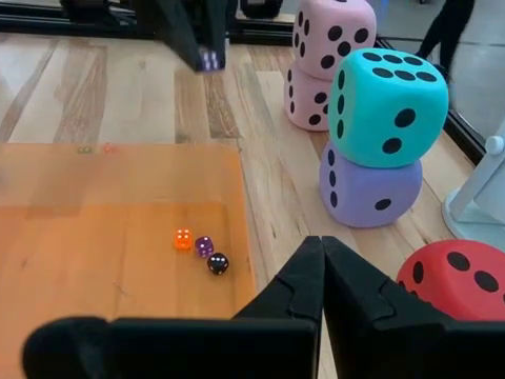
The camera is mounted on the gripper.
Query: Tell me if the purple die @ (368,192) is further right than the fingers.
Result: Yes
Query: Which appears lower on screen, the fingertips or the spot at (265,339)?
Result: The spot at (265,339)
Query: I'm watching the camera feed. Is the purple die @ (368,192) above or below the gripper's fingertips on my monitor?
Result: Above
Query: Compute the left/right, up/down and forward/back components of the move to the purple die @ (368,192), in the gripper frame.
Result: Right 6.4 cm, down 5.9 cm, forward 20.8 cm
